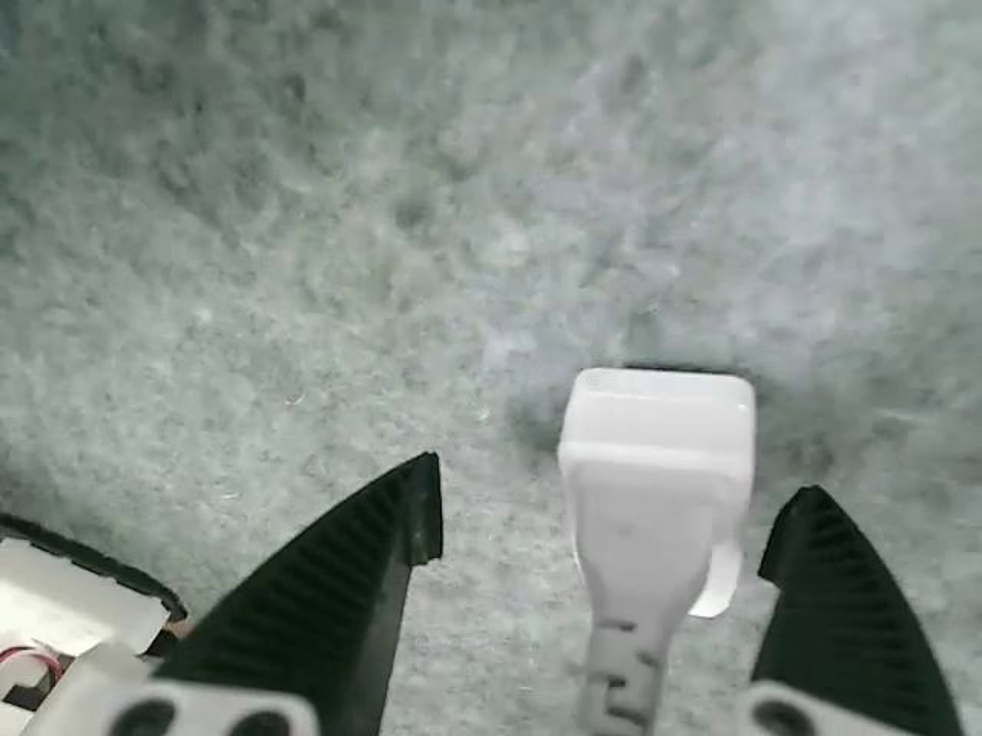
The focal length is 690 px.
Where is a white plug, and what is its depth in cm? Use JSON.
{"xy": [660, 462], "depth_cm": 10.4}
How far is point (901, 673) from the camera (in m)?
0.08
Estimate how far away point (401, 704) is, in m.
0.23
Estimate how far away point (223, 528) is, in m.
0.19
